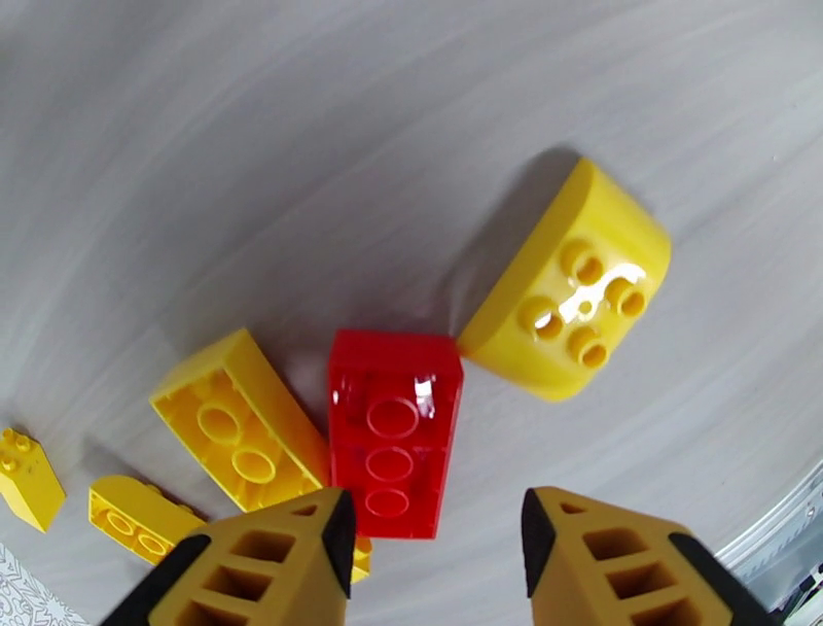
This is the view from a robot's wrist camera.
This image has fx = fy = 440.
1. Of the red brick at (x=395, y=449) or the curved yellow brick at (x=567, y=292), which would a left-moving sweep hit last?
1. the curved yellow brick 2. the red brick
2. the red brick
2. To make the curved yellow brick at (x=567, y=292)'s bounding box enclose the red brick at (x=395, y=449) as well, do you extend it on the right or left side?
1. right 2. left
2. left
